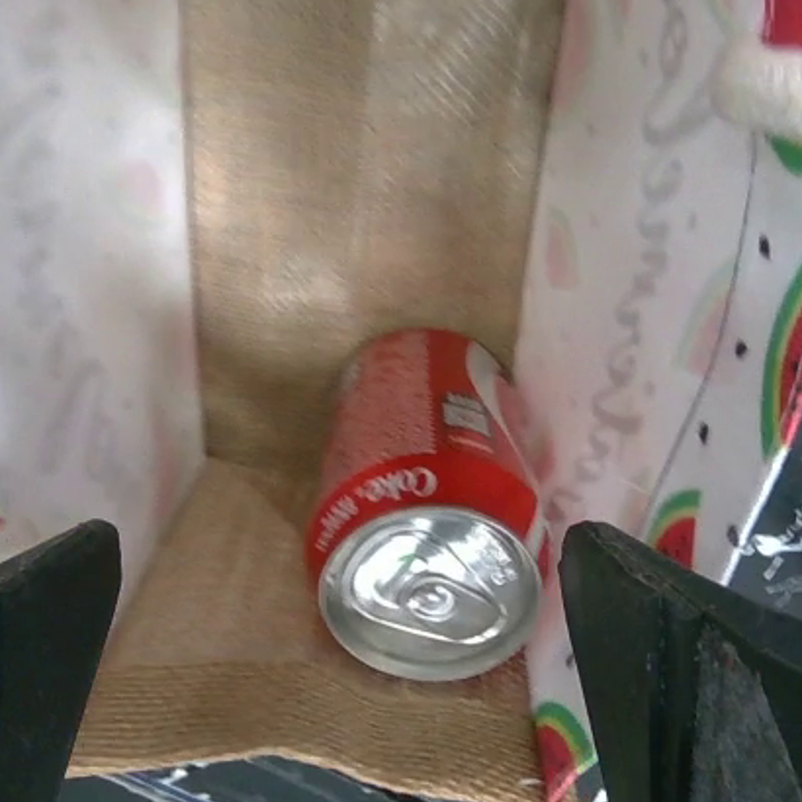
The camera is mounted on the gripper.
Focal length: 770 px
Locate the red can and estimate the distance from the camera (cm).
x=431, y=509, 18.0cm
